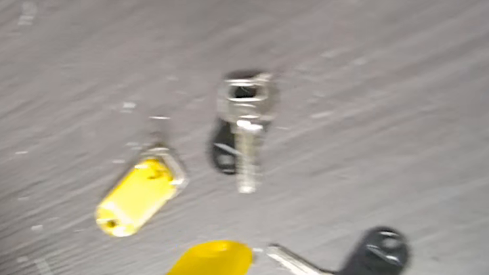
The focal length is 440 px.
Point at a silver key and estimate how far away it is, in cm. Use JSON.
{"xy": [249, 96], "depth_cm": 21.7}
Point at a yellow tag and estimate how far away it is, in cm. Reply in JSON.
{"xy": [152, 180], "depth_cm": 22.9}
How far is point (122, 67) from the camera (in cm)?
23.3
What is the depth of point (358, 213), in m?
0.215
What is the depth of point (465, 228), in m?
0.204
